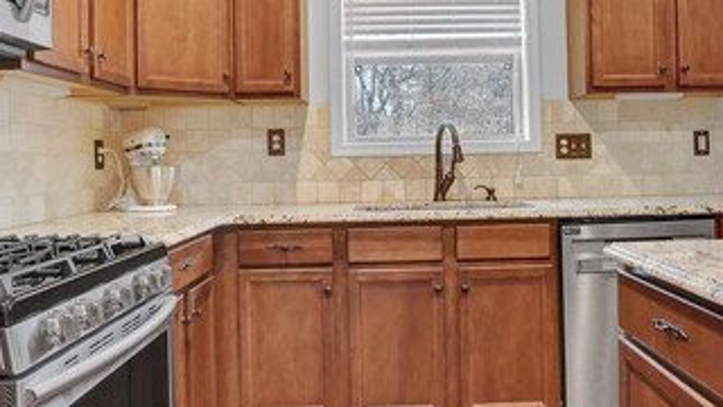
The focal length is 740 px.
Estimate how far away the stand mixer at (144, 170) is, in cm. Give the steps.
Endpoints: (145, 128), (145, 214)
Physical size ≈ 34.9 cm
Apparent size = 214 - 128 = 86 px
Distance = focal length · physical size / apparent size = 740 · 34.9 / 86 = 300.3 cm
